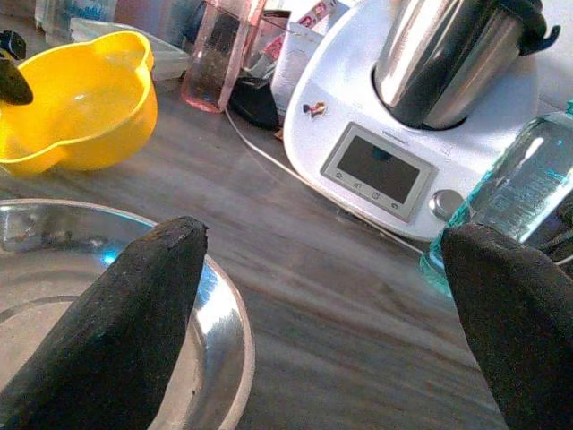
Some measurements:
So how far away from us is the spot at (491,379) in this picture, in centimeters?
It's about 8.2 cm away.
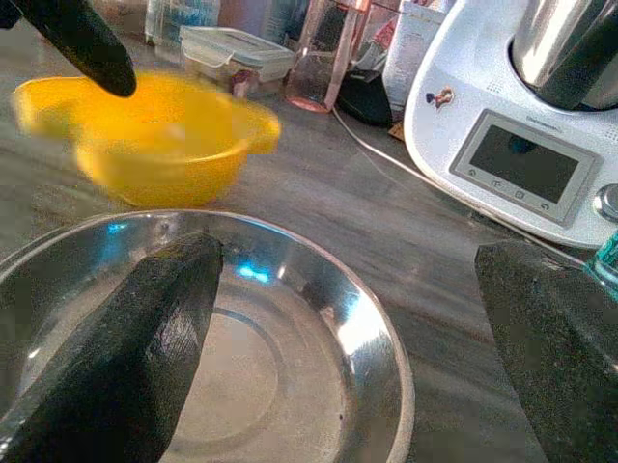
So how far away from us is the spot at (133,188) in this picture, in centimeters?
It's about 20.8 cm away.
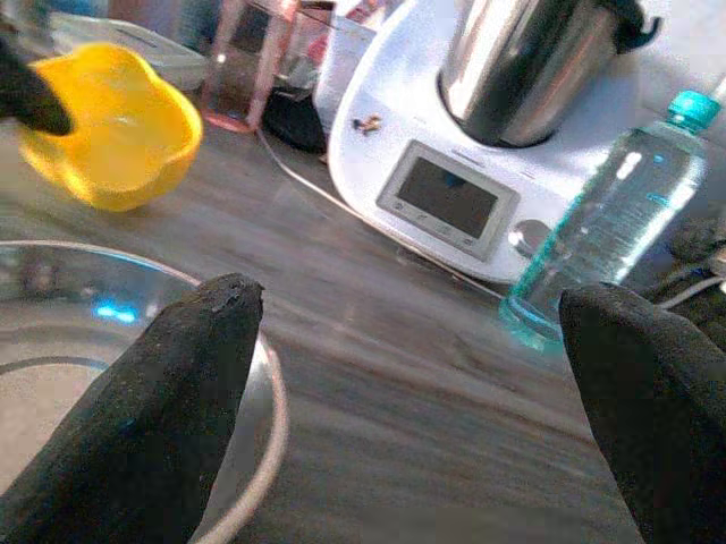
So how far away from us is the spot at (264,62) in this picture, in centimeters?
It's about 53.3 cm away.
